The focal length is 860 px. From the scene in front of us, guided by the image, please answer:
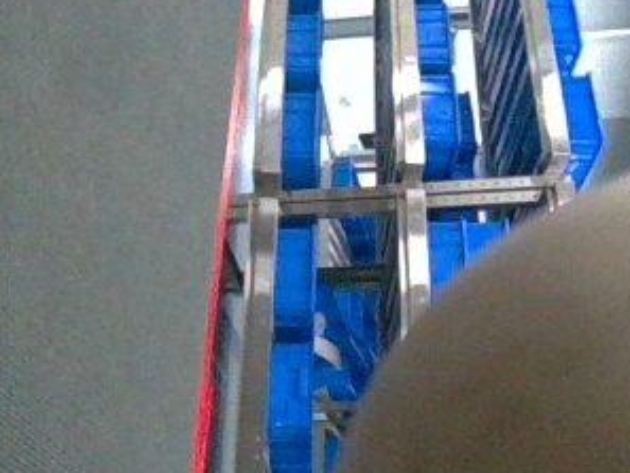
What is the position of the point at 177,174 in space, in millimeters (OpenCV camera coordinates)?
(-86, -39, 552)

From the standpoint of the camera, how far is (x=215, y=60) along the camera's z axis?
2.215ft

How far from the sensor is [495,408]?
7.8cm

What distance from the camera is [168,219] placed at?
529mm

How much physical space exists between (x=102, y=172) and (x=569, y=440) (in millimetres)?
385

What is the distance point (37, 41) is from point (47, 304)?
113 mm

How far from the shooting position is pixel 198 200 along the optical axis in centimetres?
59.6

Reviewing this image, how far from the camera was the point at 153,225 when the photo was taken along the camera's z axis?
1.646ft

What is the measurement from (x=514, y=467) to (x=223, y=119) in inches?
24.57

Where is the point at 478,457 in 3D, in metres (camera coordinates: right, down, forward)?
(0.015, 0.020, 0.077)

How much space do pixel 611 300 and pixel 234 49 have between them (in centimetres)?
68.4

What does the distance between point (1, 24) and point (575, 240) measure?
31.2 centimetres

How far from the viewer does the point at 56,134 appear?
38.6 cm

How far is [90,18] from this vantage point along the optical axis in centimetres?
43.6

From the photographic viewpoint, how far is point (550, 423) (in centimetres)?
7.3

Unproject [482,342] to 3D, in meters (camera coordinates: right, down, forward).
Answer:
(0.017, 0.010, 0.083)

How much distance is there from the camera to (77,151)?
15.95 inches
